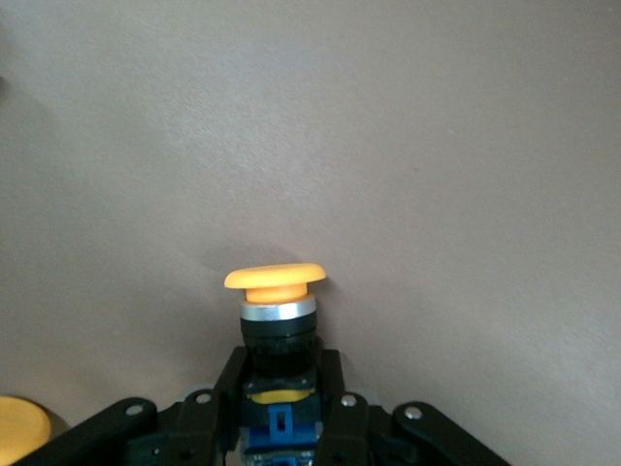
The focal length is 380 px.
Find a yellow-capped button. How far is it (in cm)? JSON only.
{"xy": [270, 283], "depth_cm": 13.9}
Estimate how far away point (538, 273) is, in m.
0.163
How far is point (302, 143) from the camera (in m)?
0.167
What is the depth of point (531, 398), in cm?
16.2
